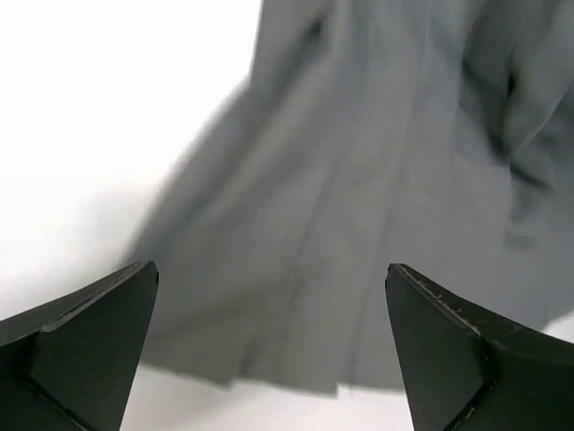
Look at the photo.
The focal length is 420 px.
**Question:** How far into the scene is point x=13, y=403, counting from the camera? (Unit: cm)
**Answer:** 7.2 cm

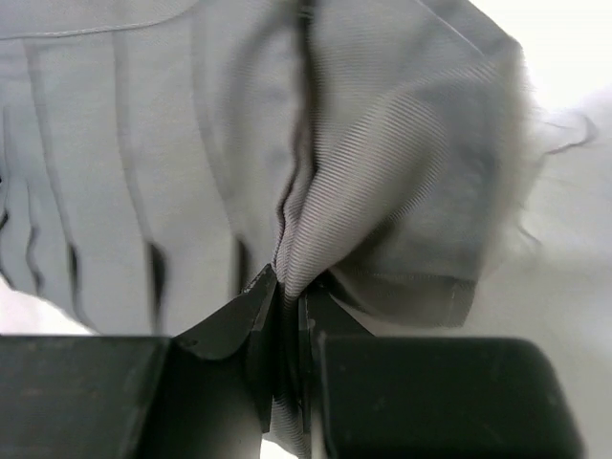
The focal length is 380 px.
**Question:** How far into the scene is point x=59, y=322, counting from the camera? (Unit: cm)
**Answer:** 36.8 cm

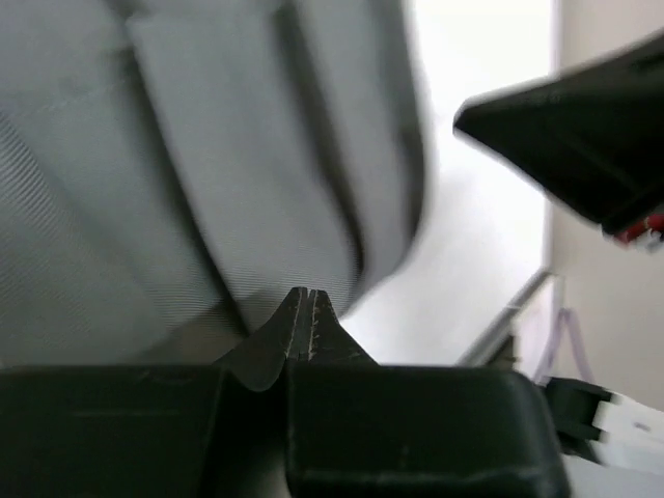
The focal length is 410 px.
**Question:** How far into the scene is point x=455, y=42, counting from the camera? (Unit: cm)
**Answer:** 35.2 cm

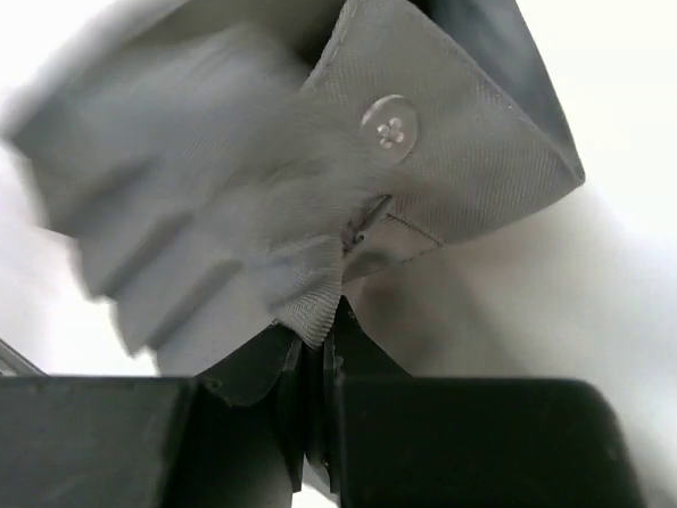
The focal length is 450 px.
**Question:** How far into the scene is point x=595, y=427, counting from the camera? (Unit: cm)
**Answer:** 3.2 cm

